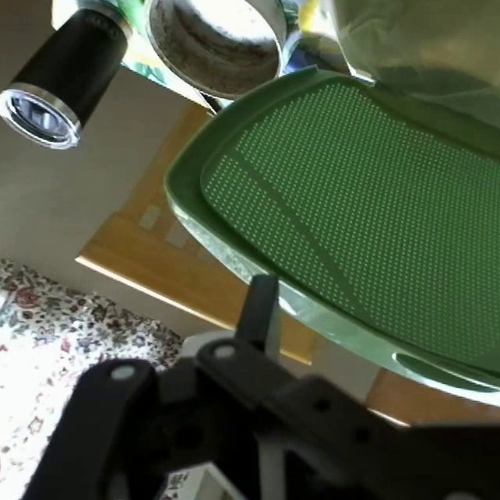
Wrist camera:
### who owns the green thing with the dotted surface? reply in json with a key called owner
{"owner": "can't tell from the photo"}

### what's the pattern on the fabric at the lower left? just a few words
small flowers on white

### What is the length of the black cylinder at column 73, row 72 at its widest or tallest, whichever is longer in centimetres?
17.8 cm

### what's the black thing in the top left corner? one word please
tumbler

